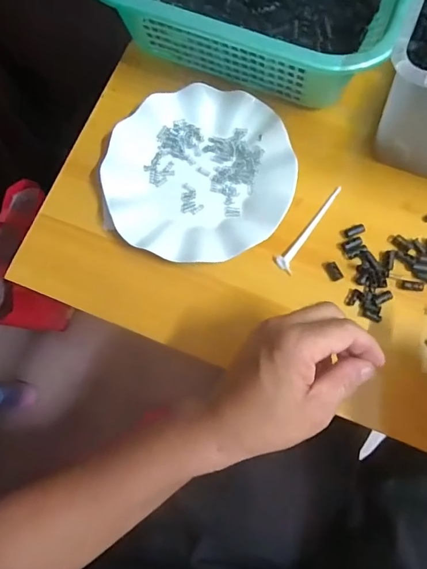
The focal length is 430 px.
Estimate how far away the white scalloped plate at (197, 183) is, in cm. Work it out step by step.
Opposite edges: (98, 172), (297, 172)
Physical span across the view ≈ 19.9 cm
Apparent span = 297 − 98 = 199 px
Distance = focal length × physical span / apparent span = 430 × 19.9 / 199 = 43.0 cm
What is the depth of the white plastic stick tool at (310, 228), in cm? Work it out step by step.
Opposite edges: (339, 186), (286, 272)
Physical span across the view ≈ 10.0 cm
Apparent span = √((339 − 286)² + (272 − 186)²) = 101 px
Distance = focal length × physical span / apparent span = 430 × 10.0 / 101 = 42.6 cm
